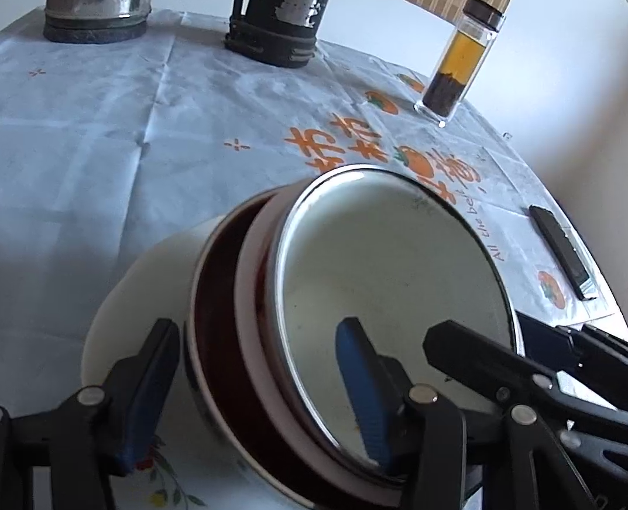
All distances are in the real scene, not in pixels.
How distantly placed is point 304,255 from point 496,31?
52.0 centimetres

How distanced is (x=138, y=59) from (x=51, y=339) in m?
0.34

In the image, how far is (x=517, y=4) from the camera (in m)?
1.50

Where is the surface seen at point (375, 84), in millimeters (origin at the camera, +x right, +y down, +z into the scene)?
(110, -277, 540)

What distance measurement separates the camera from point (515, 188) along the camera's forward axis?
492 mm

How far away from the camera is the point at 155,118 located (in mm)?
268

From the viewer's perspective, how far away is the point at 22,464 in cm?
5.1

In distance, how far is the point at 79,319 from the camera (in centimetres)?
14.5

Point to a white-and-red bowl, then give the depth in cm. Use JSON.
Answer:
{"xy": [249, 279], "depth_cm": 8.5}

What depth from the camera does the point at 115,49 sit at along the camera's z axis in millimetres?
334

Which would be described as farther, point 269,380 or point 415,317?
point 415,317

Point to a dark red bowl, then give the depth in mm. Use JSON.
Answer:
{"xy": [217, 297], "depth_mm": 88}

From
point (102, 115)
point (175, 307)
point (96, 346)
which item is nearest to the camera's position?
point (96, 346)

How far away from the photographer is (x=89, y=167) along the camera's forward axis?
20.7 centimetres

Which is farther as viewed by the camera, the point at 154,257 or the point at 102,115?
the point at 102,115

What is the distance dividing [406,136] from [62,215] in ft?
1.30

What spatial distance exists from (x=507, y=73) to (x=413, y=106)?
6.464 feet

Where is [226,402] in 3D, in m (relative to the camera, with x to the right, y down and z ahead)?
(-0.019, 0.035, 0.077)

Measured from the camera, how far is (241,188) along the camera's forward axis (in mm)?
251
